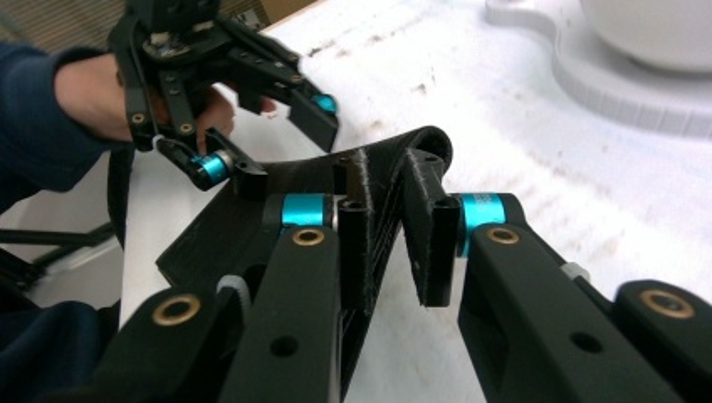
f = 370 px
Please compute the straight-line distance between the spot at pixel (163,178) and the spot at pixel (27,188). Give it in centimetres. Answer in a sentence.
Going straight from the spot at pixel (163,178) to the spot at pixel (27,188) covers 9.7 cm.
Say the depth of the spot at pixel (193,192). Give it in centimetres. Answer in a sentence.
From where the picture was taken, the spot at pixel (193,192) is about 29.2 cm away.
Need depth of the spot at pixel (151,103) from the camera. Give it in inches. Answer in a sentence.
From where the picture was taken, the spot at pixel (151,103) is about 7.0 in away.
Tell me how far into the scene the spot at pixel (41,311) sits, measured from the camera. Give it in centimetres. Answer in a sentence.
The estimated depth of the spot at pixel (41,311) from the camera is 30.0 cm.
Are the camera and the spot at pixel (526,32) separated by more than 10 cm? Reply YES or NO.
YES
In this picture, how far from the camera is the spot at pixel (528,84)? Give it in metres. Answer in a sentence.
The spot at pixel (528,84) is at a depth of 0.249 m.
